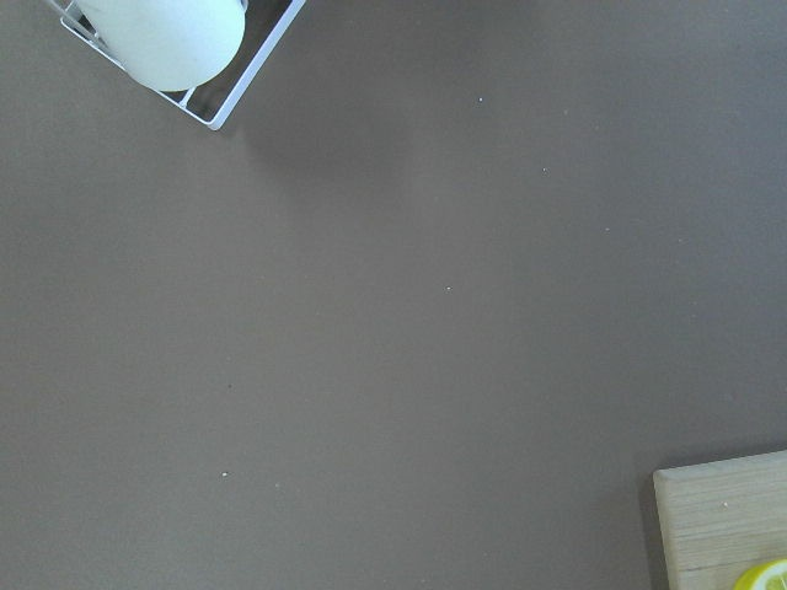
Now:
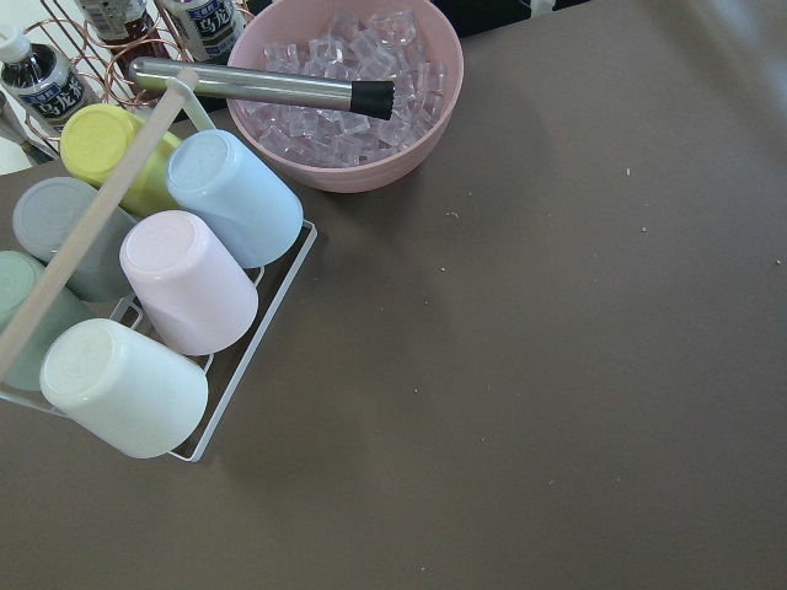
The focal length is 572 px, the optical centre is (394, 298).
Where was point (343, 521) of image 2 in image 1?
[372, 225]
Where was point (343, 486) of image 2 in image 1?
[379, 188]
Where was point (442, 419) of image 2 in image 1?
[504, 138]
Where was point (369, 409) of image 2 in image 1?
[423, 110]
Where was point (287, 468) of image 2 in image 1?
[318, 157]
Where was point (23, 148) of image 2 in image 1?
out of view
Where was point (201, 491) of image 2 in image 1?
[218, 162]
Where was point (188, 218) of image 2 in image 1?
out of view
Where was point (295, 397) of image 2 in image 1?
[339, 78]
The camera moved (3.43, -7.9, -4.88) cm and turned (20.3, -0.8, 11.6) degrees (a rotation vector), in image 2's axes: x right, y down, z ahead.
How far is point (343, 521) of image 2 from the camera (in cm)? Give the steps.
Same point in image 1: (372, 225)
Lens distortion: small
Corrected for the turn = (372, 225) rotated by (-20.3, 0.8, -11.6) degrees = (386, 434)
Parallax in y = 434 − 521 = -87 px
Pixels from centre = 434 − 298 = 136 px
Depth = (focal length × move down − pixels from centre × move ahead) ÷ parallax = (572 × (-7.9) − 136 × (-4.88)) ÷ (-87) = (-4518.8 − (-663.68)) ÷ (-87) = -3855.12 ÷ (-87) = 44.3 cm
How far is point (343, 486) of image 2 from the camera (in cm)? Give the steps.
Same point in image 1: (379, 188)
Lens distortion: small
Corrected for the turn = (379, 188) rotated by (-20.3, 0.8, -11.6) degrees = (386, 396)
Parallax in y = 396 − 486 = -90 px
Pixels from centre = 396 − 298 = 98 px
Depth = (focal length × move down − pixels from centre × move ahead) ÷ parallax = (572 × (-7.9) − 98 × (-4.88)) ÷ (-90) = (-4518.8 − (-478.24)) ÷ (-90) = -4040.56 ÷ (-90) = 44.9 cm
